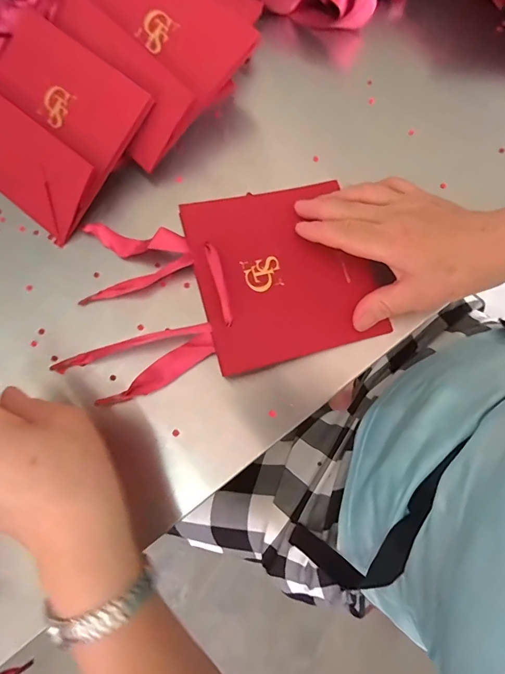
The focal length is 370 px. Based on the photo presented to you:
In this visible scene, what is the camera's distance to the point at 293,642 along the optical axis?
3.286 ft

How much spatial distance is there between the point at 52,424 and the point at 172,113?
0.825ft

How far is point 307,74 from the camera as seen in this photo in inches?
15.35

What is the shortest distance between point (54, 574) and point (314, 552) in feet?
0.961

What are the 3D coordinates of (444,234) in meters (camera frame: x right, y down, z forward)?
(0.130, -0.070, 0.250)

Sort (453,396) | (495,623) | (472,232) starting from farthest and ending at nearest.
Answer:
1. (453,396)
2. (472,232)
3. (495,623)

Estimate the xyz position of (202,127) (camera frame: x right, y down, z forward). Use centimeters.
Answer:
(-4.8, -20.4, 36.0)

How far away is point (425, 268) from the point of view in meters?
0.257

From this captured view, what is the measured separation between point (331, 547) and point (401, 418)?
0.561ft

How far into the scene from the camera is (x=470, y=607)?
0.680 ft

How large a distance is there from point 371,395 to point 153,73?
0.383 m

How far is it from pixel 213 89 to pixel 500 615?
391 millimetres

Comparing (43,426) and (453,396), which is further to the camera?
(453,396)

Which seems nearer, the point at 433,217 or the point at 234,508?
the point at 433,217

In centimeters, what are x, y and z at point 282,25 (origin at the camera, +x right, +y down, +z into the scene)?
(3.0, -30.9, 36.7)

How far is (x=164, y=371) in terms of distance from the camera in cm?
28.5

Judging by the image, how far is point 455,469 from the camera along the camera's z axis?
0.279m

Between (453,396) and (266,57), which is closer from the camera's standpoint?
(453,396)

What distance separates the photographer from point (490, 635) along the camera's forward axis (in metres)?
0.189

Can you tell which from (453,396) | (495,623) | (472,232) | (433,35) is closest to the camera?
(495,623)

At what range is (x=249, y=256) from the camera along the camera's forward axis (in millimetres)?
297

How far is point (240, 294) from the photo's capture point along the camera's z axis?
0.285m

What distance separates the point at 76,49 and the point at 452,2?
36.8 centimetres
